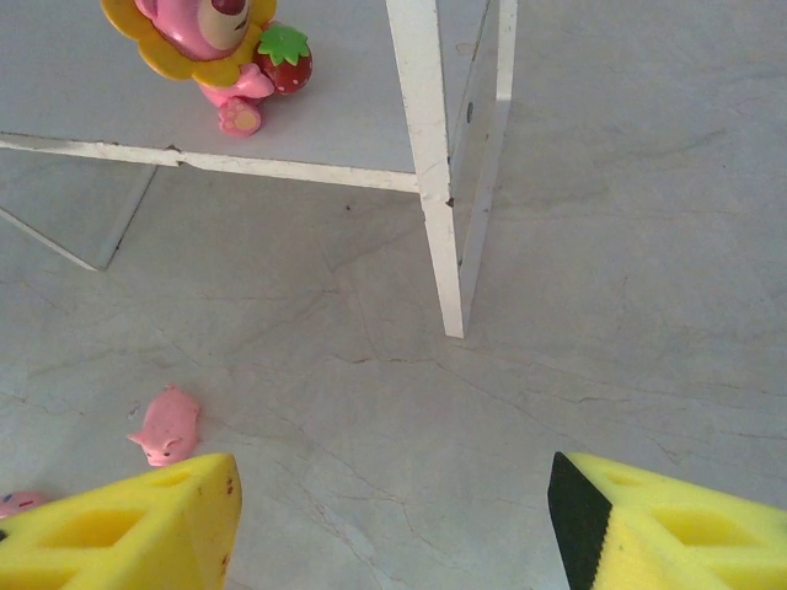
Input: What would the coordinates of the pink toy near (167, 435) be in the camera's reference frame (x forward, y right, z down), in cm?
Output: (29.0, -13.3, 8.4)
